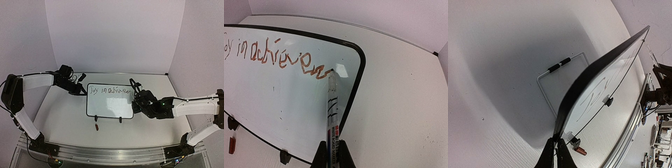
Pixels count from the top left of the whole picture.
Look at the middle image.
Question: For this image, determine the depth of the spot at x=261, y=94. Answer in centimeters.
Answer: Estimated at 16.9 cm.

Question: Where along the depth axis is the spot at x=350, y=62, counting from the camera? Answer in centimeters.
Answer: That's 12.7 cm.

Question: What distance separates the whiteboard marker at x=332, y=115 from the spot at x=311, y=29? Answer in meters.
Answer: It comes to 0.440 m.

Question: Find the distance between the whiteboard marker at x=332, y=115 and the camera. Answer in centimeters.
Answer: It's 9.8 cm away.

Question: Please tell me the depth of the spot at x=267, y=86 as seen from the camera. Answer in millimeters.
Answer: Depth: 162 mm.

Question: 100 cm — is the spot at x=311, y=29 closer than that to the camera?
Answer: yep

